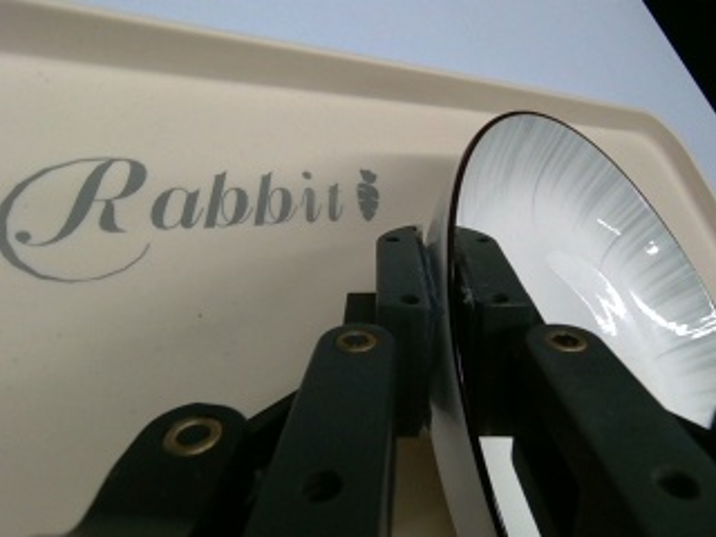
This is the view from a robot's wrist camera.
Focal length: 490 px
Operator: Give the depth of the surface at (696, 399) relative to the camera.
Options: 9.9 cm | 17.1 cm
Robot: 17.1 cm
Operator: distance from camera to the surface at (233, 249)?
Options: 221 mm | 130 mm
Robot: 130 mm
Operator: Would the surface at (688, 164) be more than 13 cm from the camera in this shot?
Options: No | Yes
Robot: Yes
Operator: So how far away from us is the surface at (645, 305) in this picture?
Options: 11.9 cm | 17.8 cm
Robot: 17.8 cm
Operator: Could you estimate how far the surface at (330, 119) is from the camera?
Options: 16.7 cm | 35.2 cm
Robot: 16.7 cm
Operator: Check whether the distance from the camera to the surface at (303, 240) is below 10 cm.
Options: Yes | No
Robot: No
